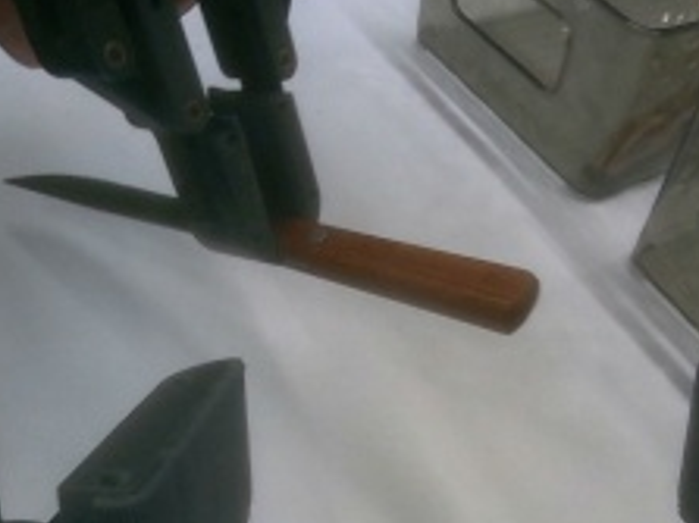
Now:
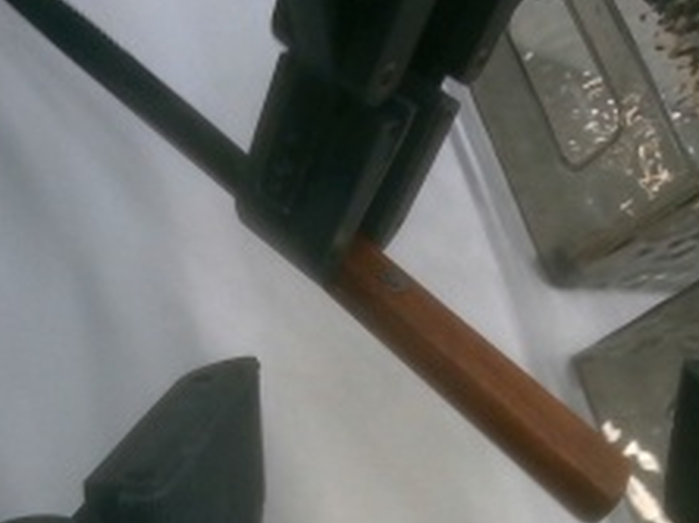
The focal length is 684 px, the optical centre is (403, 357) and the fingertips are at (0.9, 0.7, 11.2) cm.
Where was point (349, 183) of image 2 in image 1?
[227, 186]
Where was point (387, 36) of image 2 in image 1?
[167, 87]
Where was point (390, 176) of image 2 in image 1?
[264, 169]
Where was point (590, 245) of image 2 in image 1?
[606, 149]
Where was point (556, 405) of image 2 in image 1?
[460, 260]
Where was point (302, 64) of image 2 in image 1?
[160, 132]
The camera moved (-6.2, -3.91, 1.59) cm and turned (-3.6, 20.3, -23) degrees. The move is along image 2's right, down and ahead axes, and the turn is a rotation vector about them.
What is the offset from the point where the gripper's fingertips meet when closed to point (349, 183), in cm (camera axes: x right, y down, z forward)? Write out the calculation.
Match in image 1: (227, 186)
Lens distortion: small
With the camera's turn undone = (227, 186) rotated by (3.6, -20.3, 23) degrees = (42, -9)
Disparity in x = 42 - 349 = -307 px
Pixels from centre = 42 - 403 = -361 px
Depth = (focal length * move right - pixels from centre * move ahead) / disparity = (684 * (-6.2) - (-361) * 1.59) / (-307) = (-4240.8 - (-573.99)) / (-307) = -3666.81 / (-307) = 11.9 cm
Right of the camera = (x - centre x) * depth / focal length = (349 - 403) * 11.9 / 684 = -0.9 cm
Down from the camera = (y - centre y) * depth / focal length = (183 - 357) * 11.9 / 684 = -3.0 cm
From the fingertips = (right, down, depth) - fingertips = (-0.9, -3.0, 11.9) - (0.9, 0.7, 11.2) = (-1.8, -3.7, 0.7) cm
Is that point where the fingertips would close? no
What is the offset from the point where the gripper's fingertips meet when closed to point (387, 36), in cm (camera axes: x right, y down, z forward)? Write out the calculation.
Match in image 1: (167, 87)
Lens distortion: small
With the camera's turn undone = (167, 87) rotated by (3.6, -20.3, 23) degrees = (14, -160)
Disparity in x = 14 - 387 = -373 px
Pixels from centre = 14 - 403 = -389 px
Depth = (focal length * move right - pixels from centre * move ahead) / disparity = (684 * (-6.2) - (-389) * 1.59) / (-373) = (-4240.8 - (-618.51)) / (-373) = -3622.29 / (-373) = 9.7 cm
Right of the camera = (x - centre x) * depth / focal length = (387 - 403) * 9.7 / 684 = -0.2 cm
Down from the camera = (y - centre y) * depth / focal length = (36 - 357) * 9.7 / 684 = -4.6 cm
From the fingertips = (right, down, depth) - fingertips = (-0.2, -4.6, 9.7) - (0.9, 0.7, 11.2) = (-1.1, -5.3, -1.5) cm
Is that point where the fingertips would close? no
